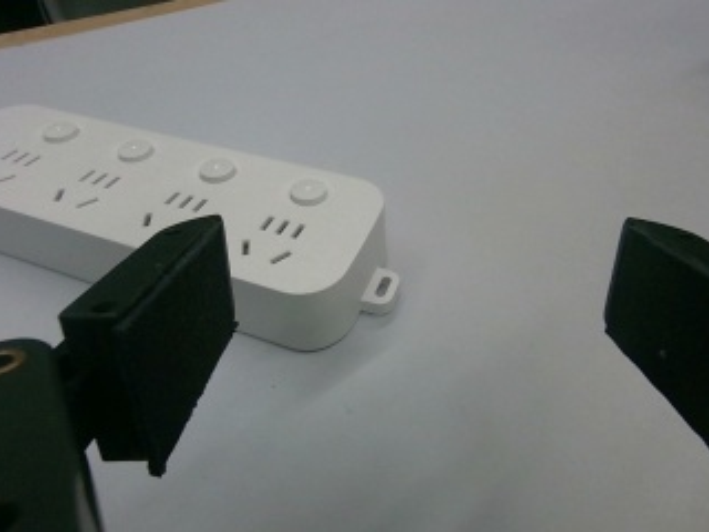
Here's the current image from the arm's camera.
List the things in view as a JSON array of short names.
["white power strip", "pale tabletop", "dark gripper jaws"]

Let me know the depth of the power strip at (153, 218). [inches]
7.3

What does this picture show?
A white power strip lies on a pale tabletop, with the dark jaws of a gripper in view at the left and right.

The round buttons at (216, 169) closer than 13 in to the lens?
Yes.

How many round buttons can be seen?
Four round buttons.

